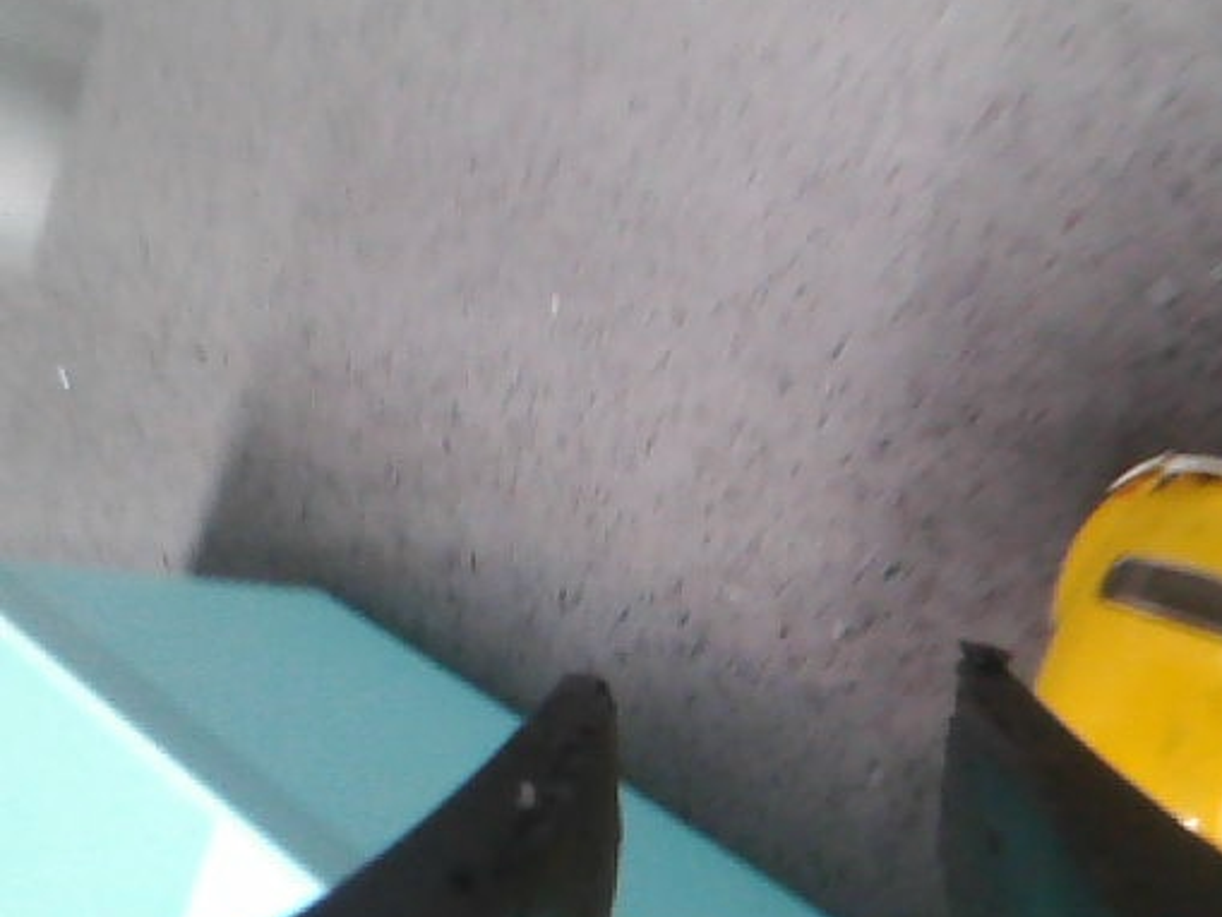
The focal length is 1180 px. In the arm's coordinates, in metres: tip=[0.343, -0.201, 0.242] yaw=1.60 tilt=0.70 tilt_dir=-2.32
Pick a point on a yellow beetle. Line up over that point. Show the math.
Yellow beetle: pixel (1213, 577)
Where the gripper would land: (1083, 727)
Offset right in the image ≈ 0.029 m
Offset up in the image ≈ 0.027 m
Image right, in the arm's axes = (cos(yaw), sin(yaw)) = (cos(1.60), sin(1.60)) = (-0.029, 1.000)
Image up, in the arm's axes = (-sin(yaw), cos(yaw)) = (-1.000, -0.029)
Move = offset right × image right + offset up × image up = 0.029 × (-0.029, 1.000) + 0.027 × (-1.000, -0.029) = (-0.028, 0.028) m
Goal = tip + move = (0.343, -0.201) + (-0.028, 0.028) = (0.315, -0.173) m
Length of the move = √((-0.028)² + 0.028²) = 0.040 m
Lined up before the move (within 0.02 m)? 0.040 ≥ 0.02, so no
